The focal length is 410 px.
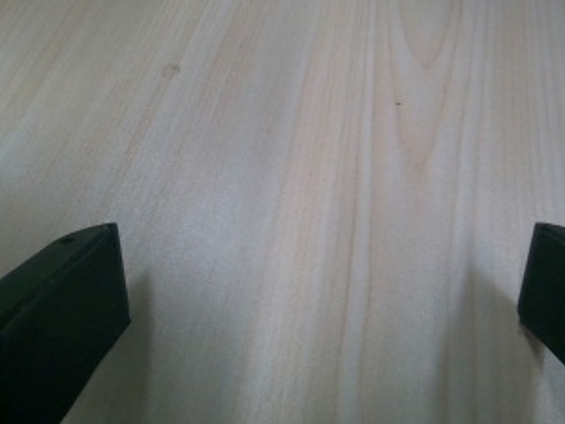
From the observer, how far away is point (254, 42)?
0.14m

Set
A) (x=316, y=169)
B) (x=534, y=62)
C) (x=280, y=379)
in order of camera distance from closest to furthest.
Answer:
(x=280, y=379), (x=316, y=169), (x=534, y=62)

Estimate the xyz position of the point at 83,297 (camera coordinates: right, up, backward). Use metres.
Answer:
(-0.034, -0.014, -0.068)

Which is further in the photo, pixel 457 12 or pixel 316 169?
pixel 457 12

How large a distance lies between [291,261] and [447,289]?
0.04 metres

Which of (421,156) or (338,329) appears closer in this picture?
(338,329)

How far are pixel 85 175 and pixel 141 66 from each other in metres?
0.04

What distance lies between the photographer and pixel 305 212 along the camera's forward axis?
0.360 feet

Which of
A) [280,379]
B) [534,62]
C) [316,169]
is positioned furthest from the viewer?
[534,62]

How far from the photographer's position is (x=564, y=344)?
73 mm

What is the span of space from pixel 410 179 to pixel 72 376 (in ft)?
0.30

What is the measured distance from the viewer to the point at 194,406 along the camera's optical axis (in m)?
0.09

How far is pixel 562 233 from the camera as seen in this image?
0.239 feet

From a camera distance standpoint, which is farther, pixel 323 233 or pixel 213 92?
pixel 213 92

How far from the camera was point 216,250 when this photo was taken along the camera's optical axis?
0.344 feet

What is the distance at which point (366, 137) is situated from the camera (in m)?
0.12

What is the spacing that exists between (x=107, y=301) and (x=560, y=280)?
8.3 centimetres

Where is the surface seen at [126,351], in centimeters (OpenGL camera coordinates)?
(-3.6, -3.2, -9.3)

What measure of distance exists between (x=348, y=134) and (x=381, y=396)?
7.2cm

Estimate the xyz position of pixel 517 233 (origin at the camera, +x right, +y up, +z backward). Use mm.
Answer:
(63, -6, -108)

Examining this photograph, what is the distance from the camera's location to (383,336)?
9.6 centimetres

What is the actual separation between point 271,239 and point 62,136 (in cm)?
7.0

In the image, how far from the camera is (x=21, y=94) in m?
0.13
